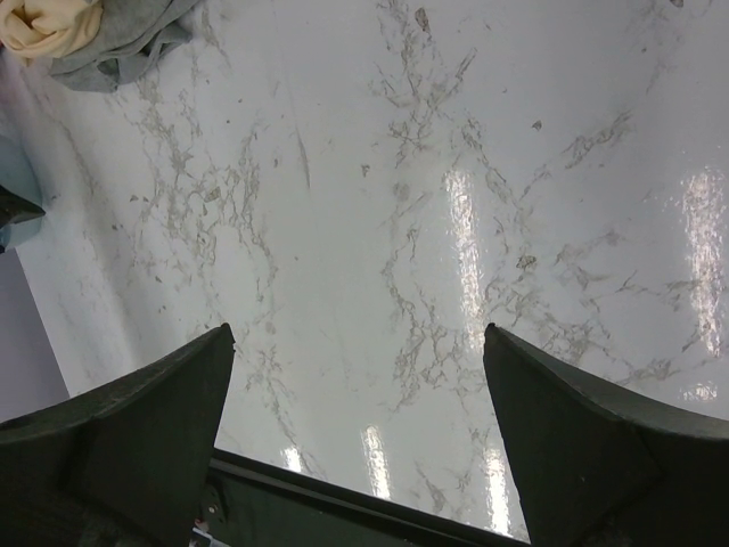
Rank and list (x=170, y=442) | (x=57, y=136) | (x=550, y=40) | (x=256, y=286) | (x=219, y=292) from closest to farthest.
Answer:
1. (x=170, y=442)
2. (x=550, y=40)
3. (x=256, y=286)
4. (x=219, y=292)
5. (x=57, y=136)

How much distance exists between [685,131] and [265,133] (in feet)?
0.92

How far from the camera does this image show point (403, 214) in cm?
31.6

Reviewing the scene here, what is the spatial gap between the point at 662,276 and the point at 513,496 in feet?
0.66

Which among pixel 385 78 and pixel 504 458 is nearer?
pixel 385 78

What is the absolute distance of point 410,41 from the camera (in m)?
0.28

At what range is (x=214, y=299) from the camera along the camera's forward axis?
1.497 feet

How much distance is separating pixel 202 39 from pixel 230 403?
36.5cm

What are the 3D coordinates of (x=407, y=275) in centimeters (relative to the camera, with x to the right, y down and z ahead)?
(3.3, 0.0, 33.0)

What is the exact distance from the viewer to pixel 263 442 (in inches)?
19.20

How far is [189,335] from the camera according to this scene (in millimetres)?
499

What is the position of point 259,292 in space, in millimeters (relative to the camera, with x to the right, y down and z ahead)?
(-97, 17, 418)

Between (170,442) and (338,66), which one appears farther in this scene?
(338,66)

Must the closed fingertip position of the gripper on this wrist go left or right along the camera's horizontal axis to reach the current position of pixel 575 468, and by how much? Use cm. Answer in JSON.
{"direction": "right", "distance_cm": 4.4}

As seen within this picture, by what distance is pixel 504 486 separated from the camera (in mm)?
341

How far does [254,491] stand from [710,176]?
525 millimetres

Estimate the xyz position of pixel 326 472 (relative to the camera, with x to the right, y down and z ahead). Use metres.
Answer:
(-0.036, 0.199, 0.448)

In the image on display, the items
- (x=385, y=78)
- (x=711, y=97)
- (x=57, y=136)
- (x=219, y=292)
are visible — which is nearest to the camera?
(x=711, y=97)

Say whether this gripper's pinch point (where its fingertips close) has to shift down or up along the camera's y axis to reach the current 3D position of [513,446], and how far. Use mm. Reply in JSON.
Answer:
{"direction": "down", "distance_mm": 26}

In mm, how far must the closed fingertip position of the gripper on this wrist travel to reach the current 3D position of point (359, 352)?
232

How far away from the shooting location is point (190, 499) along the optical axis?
4.45 inches

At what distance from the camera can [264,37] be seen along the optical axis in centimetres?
33.2

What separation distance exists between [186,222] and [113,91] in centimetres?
15.1

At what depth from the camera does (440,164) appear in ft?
0.96

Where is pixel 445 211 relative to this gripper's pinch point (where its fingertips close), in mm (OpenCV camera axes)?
(58, -63, 150)

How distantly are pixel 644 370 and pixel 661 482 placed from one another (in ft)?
0.79

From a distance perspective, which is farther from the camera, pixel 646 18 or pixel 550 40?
pixel 550 40
